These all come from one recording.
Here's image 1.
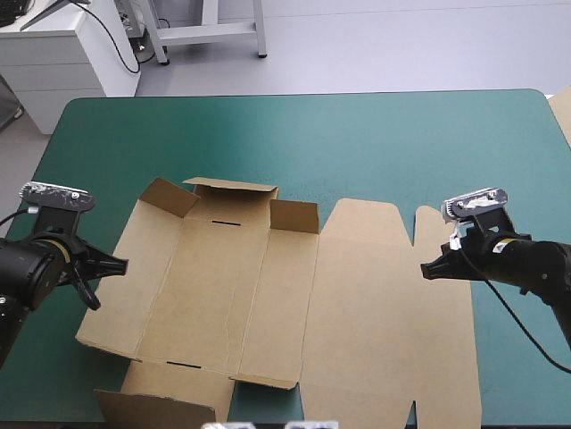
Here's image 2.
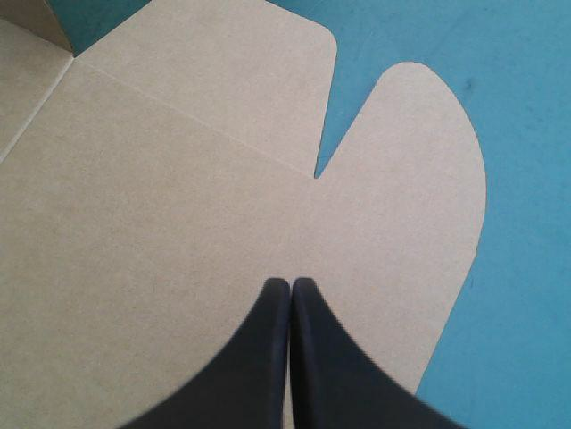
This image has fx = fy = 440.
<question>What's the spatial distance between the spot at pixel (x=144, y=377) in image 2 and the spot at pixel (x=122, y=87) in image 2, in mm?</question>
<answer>177</answer>
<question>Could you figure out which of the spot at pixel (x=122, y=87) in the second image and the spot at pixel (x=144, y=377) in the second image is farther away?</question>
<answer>spot at pixel (x=122, y=87) in the second image</answer>
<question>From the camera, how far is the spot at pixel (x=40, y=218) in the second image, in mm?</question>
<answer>268</answer>
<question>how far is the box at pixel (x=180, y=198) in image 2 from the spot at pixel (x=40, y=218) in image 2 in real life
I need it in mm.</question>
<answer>85</answer>
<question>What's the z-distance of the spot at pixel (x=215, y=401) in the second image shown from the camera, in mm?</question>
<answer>66</answer>
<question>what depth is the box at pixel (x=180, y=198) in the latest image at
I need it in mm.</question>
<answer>267</answer>
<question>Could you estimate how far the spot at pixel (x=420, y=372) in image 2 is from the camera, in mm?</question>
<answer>236</answer>
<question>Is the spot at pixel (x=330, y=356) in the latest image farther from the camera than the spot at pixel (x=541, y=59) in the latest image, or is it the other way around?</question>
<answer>spot at pixel (x=541, y=59) in the latest image</answer>
